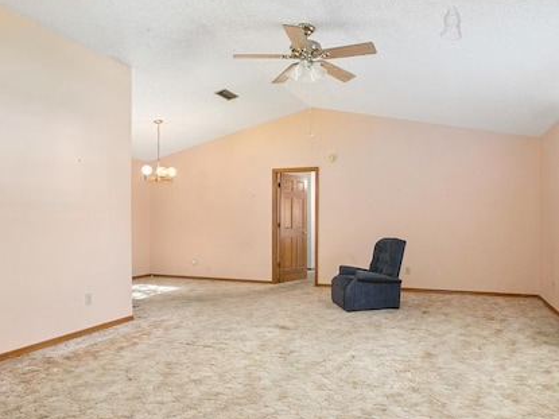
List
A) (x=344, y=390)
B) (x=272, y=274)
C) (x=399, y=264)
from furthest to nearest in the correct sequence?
(x=272, y=274) > (x=399, y=264) > (x=344, y=390)

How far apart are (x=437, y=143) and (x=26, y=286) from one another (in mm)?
5597

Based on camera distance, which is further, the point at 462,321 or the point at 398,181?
the point at 398,181

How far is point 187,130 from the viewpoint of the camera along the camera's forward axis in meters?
7.21

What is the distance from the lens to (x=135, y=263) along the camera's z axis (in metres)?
8.27

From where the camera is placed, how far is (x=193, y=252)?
812 cm

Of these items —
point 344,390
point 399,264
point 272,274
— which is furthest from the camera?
point 272,274

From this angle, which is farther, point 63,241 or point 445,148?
point 445,148

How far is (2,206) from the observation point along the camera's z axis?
3.59 m

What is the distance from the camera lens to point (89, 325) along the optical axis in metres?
4.29

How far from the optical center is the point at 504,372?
2821 mm

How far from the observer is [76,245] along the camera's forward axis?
13.7 feet

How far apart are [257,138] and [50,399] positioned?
559 centimetres

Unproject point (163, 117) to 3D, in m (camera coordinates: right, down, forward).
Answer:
(-1.76, -1.41, 6.56)

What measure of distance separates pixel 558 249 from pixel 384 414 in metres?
3.71

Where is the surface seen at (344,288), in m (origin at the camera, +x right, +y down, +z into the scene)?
(0.84, 1.02, 5.06)

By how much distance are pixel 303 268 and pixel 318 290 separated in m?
1.53

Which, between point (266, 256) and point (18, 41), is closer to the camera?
point (18, 41)

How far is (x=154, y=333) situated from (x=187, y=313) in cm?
89

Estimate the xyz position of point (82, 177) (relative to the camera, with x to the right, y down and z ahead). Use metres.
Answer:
(-1.95, -0.31, 4.29)

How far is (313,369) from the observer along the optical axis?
3.03m

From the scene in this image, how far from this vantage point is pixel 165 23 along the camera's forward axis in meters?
3.94

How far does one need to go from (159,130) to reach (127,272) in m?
3.12
